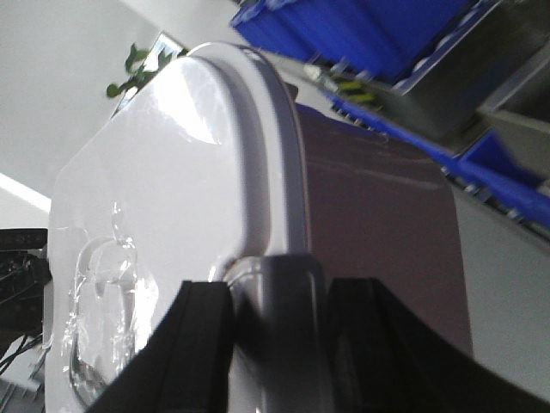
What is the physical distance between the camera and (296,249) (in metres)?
0.11

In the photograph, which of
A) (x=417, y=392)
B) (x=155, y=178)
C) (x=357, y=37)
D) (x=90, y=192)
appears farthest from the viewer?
(x=357, y=37)

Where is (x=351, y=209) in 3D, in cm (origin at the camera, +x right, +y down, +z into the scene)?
(2.6, 0.6, 14.5)

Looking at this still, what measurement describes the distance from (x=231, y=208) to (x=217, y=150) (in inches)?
0.78

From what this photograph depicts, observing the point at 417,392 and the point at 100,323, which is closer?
the point at 417,392

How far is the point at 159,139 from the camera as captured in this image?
0.17m

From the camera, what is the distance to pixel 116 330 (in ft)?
0.63

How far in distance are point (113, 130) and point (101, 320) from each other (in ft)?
0.31

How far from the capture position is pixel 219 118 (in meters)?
0.13

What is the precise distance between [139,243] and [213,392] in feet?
0.39

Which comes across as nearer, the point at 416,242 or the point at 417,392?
the point at 417,392

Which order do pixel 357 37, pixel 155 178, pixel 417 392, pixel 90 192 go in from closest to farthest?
pixel 417 392 → pixel 155 178 → pixel 90 192 → pixel 357 37

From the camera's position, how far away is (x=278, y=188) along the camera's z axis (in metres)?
0.12

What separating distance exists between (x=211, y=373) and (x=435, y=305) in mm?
137

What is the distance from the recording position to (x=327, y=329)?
10.1 centimetres

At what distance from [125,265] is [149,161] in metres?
0.05

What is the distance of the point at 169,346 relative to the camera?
8.2 centimetres

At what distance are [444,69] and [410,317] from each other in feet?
1.72

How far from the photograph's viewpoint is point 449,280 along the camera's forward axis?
0.660 feet

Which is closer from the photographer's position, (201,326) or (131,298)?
(201,326)

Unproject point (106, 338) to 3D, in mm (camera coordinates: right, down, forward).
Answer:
(-78, 68, 199)

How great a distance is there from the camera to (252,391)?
0.10 meters

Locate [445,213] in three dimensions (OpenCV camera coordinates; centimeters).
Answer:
(8.1, 1.0, 20.5)
